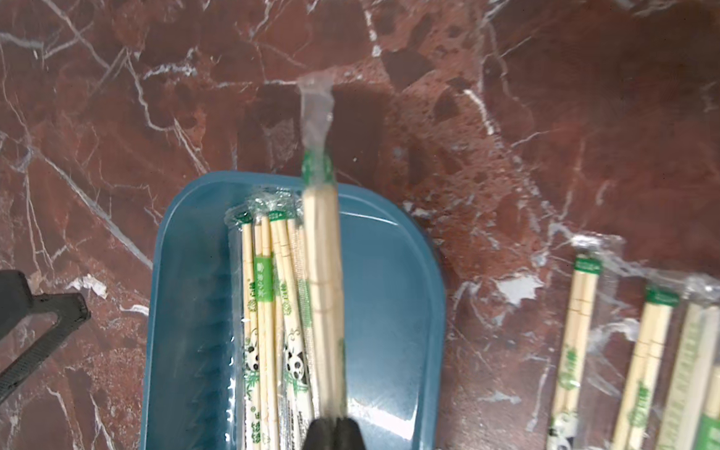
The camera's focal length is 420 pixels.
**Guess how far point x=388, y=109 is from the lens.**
Approx. 24.9 centimeters.

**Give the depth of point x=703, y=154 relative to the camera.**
Approx. 19.8 centimeters.

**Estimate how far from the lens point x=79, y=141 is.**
Approx. 35.3 centimeters.

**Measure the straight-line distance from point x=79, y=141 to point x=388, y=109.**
Approx. 28.8 centimeters.

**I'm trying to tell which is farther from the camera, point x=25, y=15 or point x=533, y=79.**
Point x=25, y=15.

